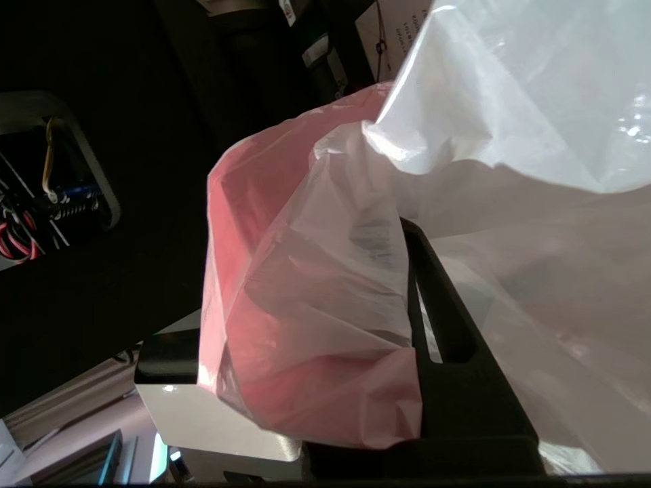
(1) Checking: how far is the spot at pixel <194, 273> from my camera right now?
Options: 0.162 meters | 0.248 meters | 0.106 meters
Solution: 0.248 meters
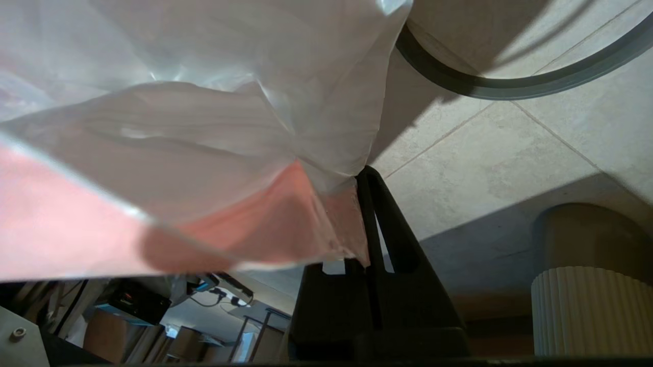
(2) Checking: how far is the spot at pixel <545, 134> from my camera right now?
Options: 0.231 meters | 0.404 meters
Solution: 0.404 meters
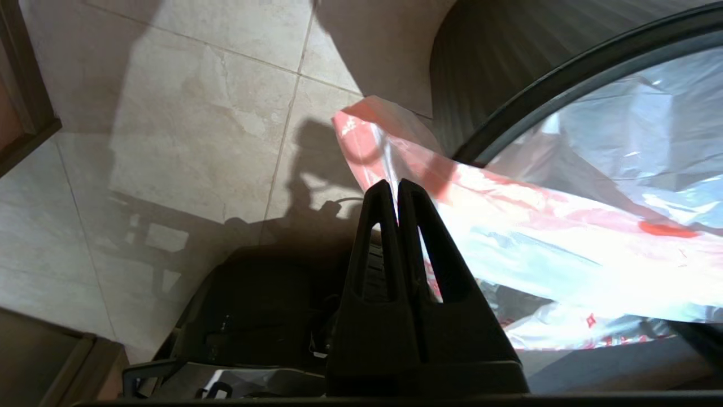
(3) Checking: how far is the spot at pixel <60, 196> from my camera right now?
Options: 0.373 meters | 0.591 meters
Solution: 0.591 meters
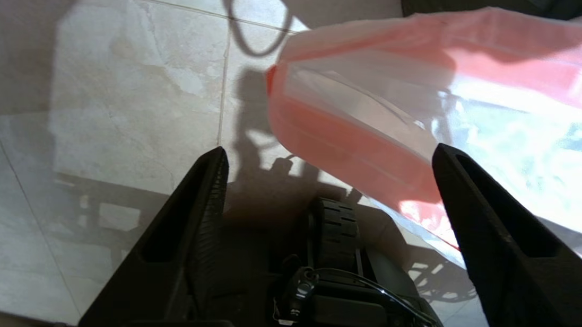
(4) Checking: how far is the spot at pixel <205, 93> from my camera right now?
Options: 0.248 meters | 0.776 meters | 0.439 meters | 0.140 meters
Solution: 0.439 meters
